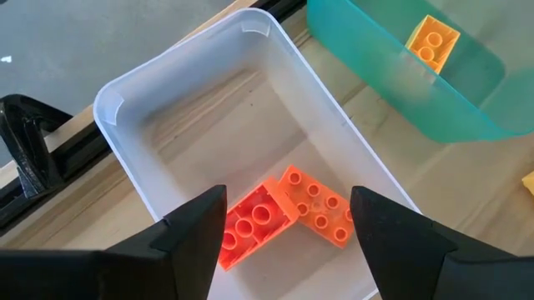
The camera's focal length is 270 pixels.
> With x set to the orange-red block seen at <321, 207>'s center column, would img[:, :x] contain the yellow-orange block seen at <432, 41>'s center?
no
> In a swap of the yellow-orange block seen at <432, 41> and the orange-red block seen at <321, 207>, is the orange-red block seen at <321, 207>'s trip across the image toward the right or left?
right
